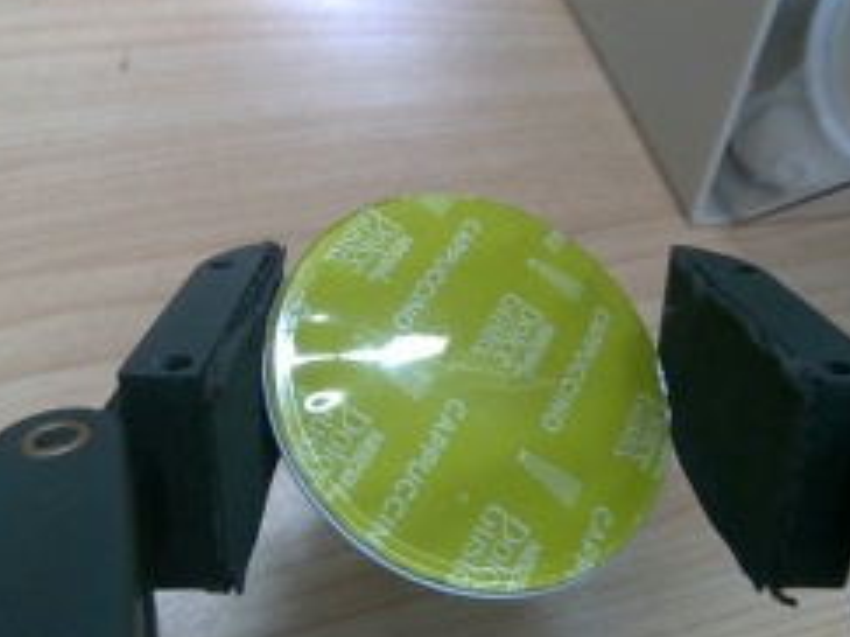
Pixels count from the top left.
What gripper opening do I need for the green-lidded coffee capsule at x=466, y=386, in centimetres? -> 4.7 cm.
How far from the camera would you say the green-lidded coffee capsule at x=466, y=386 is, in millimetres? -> 82 mm.
